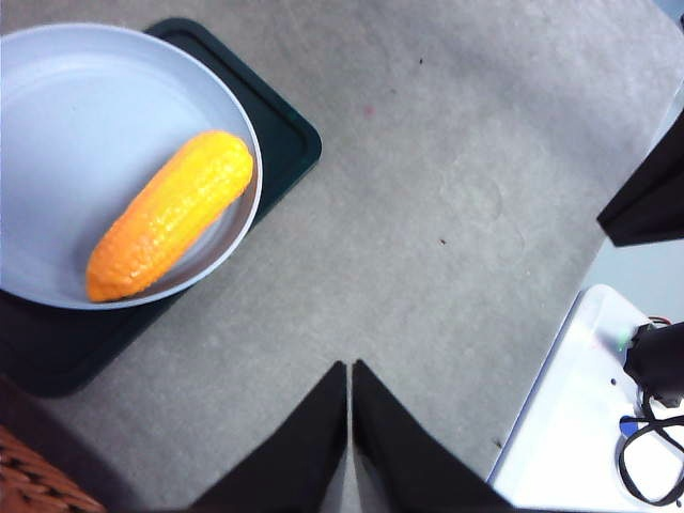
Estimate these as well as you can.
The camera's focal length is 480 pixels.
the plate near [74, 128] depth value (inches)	13.2
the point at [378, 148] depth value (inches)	16.9
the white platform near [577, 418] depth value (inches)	15.7
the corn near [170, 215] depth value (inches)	11.5
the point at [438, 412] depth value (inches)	14.3
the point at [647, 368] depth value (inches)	16.4
